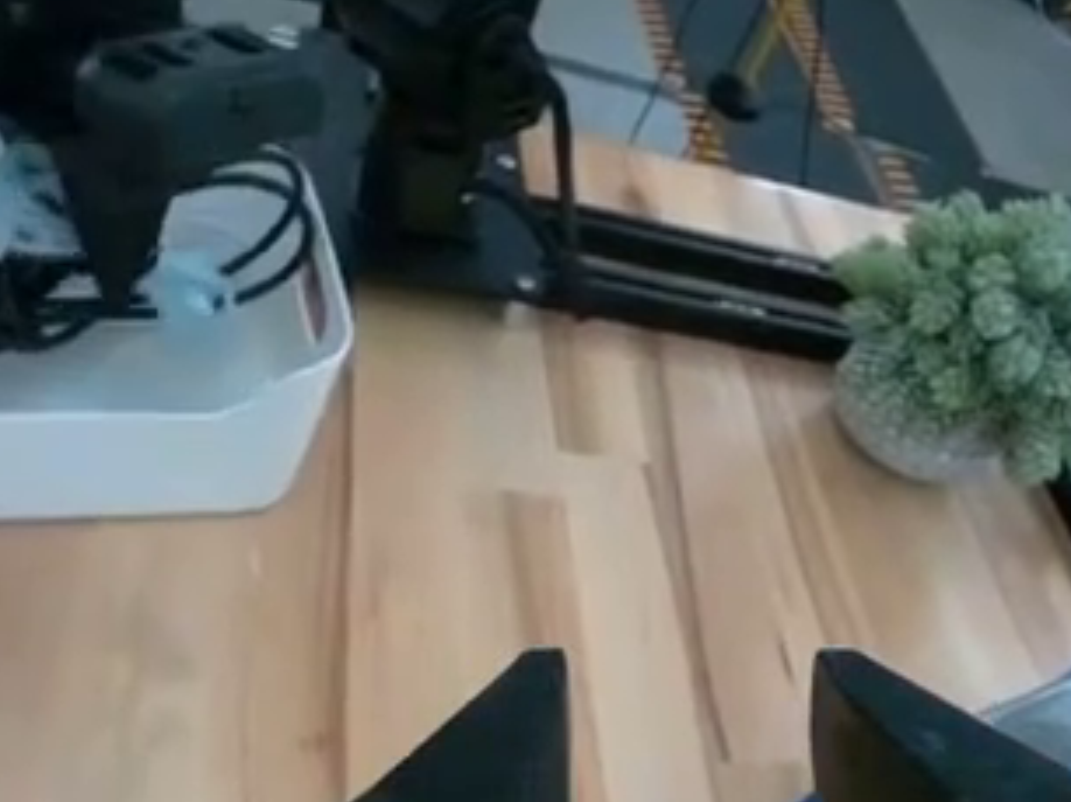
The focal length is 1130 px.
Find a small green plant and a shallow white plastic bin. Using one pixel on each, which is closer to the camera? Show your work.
Small green plant: at (992, 351), depth ≈ 50.5 cm
Shallow white plastic bin: at (141, 422), depth ≈ 37.5 cm
Compare the depths: 37.5 < 50.5
Closer: shallow white plastic bin
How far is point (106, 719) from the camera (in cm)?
36.5
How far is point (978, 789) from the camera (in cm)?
7.5
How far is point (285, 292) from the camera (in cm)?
46.1
